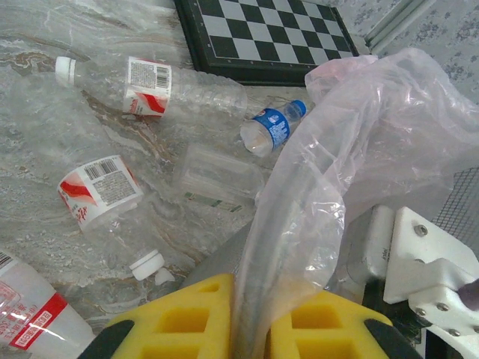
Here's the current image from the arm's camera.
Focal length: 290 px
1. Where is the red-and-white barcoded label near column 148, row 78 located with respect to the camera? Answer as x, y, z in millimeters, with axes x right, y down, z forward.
(-109, -117, 336)
